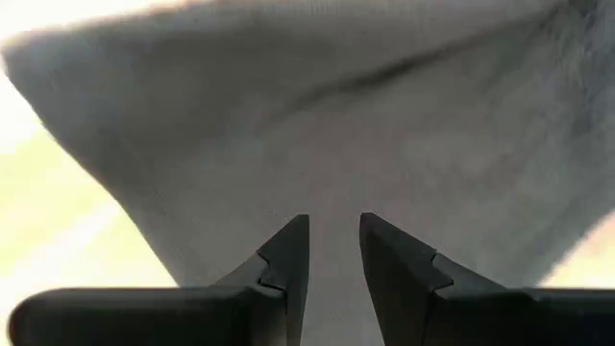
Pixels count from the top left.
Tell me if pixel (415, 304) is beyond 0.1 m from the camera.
No.
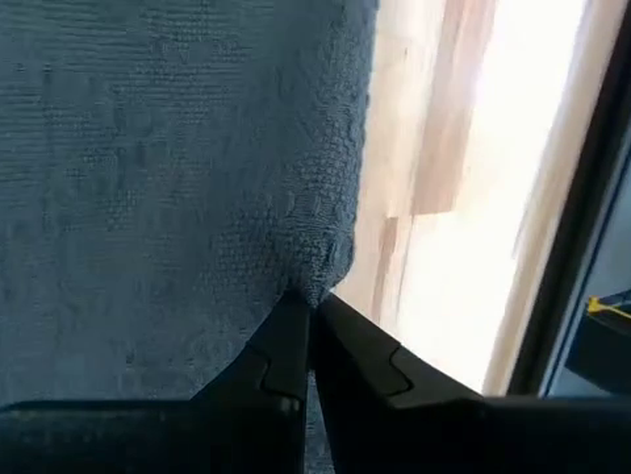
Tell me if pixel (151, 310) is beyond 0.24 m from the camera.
No.
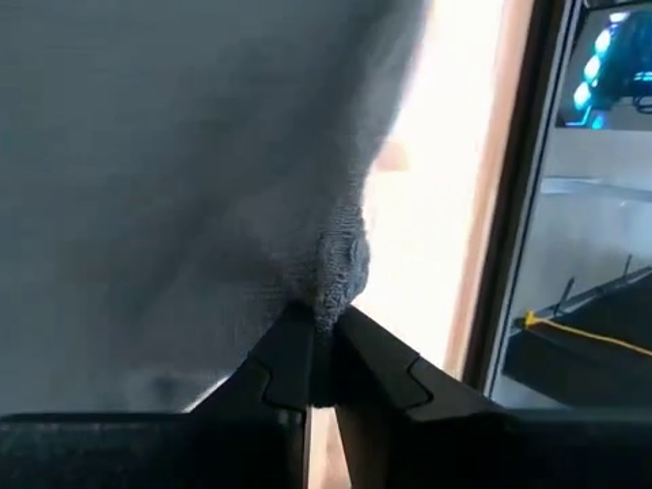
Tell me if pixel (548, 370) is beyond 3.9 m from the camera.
No.
